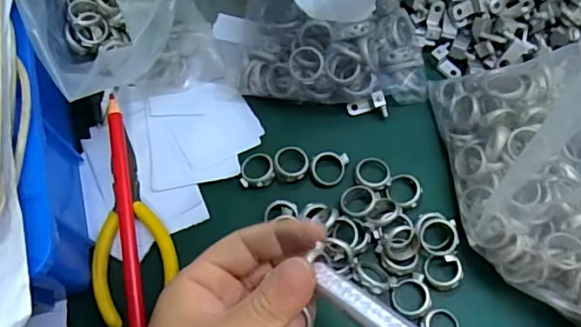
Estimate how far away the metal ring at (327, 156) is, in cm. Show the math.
Edges: (310, 162), (348, 162)
Actual span ≈ 2.3 cm
Apparent span = 348 − 310 = 38 px
Focal length ≈ 530 px
Distance from the camera = focal length × actual span ÷ apparent span = 530 × 2.3 ÷ 38 = 32.1 cm
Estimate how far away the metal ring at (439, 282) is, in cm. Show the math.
Edges: (423, 272), (463, 272)
Actual span ≈ 2.2 cm
Apparent span = 463 − 423 = 40 px
Distance from the camera = focal length × actual span ÷ apparent span = 530 × 2.2 ÷ 40 = 29.1 cm
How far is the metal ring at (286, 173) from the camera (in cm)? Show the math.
Edges: (291, 146), (291, 182)
Actual span ≈ 2.2 cm
Apparent span = 182 − 146 = 36 px
Distance from the camera = focal length × actual span ÷ apparent span = 530 × 2.2 ÷ 36 = 32.4 cm
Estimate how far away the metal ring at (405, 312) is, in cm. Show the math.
Edges: (390, 300), (432, 300)
Actual span ≈ 2.3 cm
Apparent span = 432 − 390 = 42 px
Distance from the camera = focal length × actual span ÷ apparent span = 530 × 2.3 ÷ 42 = 29.0 cm
